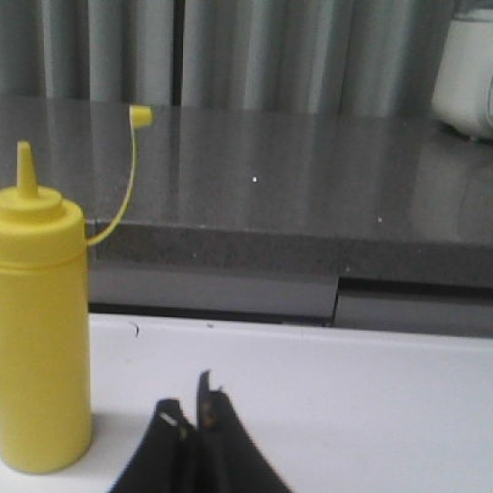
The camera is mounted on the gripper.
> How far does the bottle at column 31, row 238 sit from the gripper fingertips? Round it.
23 centimetres in a straight line.
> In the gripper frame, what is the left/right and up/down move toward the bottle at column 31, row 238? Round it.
Move the gripper 9 centimetres to the left and 2 centimetres down.
